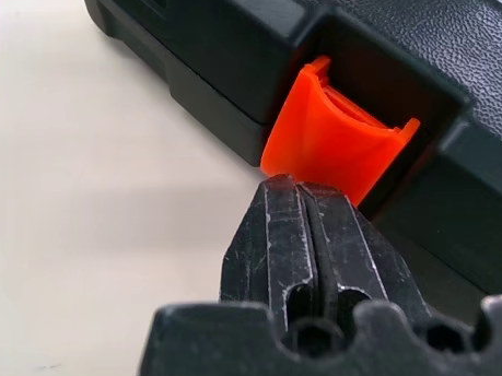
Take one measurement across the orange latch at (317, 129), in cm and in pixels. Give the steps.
True span ≈ 2.7 cm
Edges: (282, 106), (382, 174)
Apparent span = √((382 - 282)² + (174 - 106)²) = 121 px
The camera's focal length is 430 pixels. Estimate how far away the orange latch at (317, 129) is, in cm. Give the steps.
Distance from the camera = focal length · true span / apparent span = 430 · 2.7 / 121 = 9.6 cm
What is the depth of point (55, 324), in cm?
10.9
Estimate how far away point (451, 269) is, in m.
0.10
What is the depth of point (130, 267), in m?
0.12
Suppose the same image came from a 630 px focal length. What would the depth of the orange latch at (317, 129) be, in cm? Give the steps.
Distance from the camera = focal length · true span / apparent span = 630 · 2.7 / 121 = 14.1 cm
